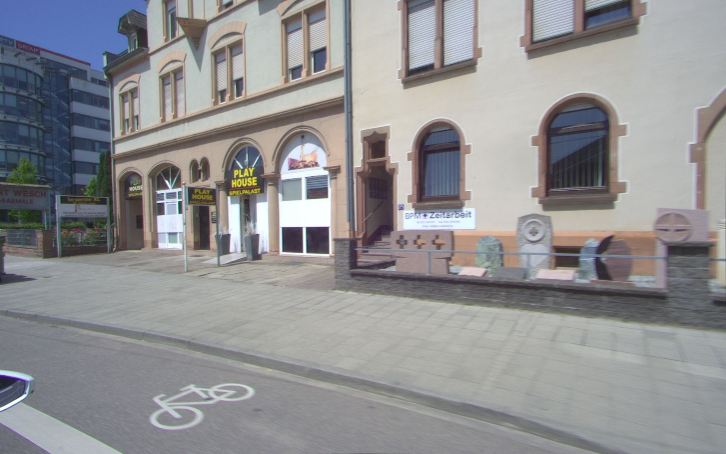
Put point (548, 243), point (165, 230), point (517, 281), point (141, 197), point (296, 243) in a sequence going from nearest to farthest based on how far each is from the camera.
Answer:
point (517, 281) < point (548, 243) < point (296, 243) < point (165, 230) < point (141, 197)

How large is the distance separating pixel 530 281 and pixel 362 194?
6224 millimetres

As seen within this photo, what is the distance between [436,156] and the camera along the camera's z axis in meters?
10.3

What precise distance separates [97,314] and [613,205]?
9.98 metres

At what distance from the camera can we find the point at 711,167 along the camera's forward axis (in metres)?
6.74

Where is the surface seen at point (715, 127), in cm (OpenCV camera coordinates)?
(633, -184, 666)

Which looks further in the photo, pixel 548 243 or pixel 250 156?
pixel 250 156

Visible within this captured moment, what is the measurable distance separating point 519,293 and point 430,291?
1.50 meters

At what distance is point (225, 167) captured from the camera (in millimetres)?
14667

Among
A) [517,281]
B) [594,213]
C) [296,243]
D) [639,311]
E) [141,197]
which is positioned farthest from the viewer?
[141,197]

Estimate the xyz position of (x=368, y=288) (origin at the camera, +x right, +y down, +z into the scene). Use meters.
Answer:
(0.09, 1.03, 7.34)

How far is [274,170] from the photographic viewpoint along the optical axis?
1310 cm

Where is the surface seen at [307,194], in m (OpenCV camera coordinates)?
(-1.87, -1.27, 12.53)

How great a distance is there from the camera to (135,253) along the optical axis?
17.7 m

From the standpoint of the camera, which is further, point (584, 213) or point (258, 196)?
point (258, 196)

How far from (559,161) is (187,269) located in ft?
40.0

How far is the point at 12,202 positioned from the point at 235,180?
80.6ft

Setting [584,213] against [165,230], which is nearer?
[584,213]

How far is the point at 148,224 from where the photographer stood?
719 inches

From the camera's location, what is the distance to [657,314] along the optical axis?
15.7ft

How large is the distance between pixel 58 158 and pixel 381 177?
5589 cm

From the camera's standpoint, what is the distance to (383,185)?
476 inches

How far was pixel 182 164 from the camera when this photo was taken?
1631 centimetres
